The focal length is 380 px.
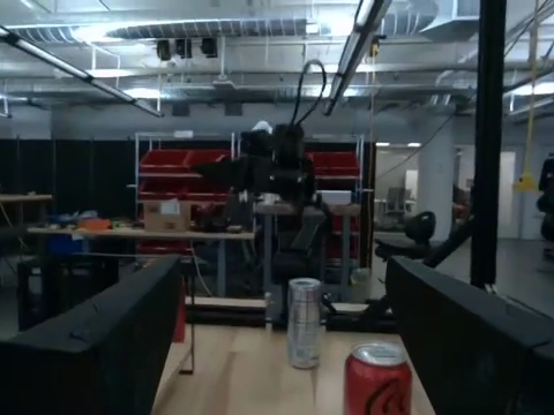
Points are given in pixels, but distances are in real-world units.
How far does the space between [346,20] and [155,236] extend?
9.405 feet

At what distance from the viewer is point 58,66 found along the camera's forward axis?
13.581 feet

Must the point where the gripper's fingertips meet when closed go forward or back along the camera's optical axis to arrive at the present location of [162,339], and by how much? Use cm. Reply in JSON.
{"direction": "back", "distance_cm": 2.5}

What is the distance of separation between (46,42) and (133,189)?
5.994 ft

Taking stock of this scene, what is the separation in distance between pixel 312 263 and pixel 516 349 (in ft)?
2.298

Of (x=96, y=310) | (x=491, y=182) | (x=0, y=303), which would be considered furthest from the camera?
(x=0, y=303)

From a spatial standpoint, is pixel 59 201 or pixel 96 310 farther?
pixel 59 201

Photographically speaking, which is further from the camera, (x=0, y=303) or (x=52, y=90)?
(x=52, y=90)

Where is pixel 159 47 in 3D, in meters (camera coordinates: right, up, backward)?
(-1.404, 1.913, -4.408)

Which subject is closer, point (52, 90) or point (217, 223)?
point (217, 223)

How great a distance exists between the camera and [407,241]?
3.599 m

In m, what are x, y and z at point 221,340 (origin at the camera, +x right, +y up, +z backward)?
(-0.105, -0.250, -0.693)

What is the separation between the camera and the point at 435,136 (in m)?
4.924

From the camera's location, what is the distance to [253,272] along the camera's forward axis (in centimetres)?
340.3

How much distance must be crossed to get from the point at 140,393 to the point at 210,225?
327.4 centimetres

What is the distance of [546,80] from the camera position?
4700 millimetres

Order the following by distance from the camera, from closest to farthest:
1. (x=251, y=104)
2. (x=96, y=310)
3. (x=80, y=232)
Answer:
(x=96, y=310) → (x=80, y=232) → (x=251, y=104)

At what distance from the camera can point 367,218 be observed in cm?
372.5

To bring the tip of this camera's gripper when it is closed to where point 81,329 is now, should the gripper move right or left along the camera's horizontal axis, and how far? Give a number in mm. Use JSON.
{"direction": "left", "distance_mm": 37}

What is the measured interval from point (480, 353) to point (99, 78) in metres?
5.487

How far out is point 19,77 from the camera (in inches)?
181.75

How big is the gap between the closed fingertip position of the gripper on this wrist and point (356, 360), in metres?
0.297

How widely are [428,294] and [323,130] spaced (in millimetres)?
5055

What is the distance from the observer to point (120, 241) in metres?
3.397

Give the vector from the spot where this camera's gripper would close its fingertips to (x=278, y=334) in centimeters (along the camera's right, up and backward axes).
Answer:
(-0.2, -22.9, -61.8)

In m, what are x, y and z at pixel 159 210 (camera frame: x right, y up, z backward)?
(-1.018, -0.025, -3.196)

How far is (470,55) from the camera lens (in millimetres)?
4566
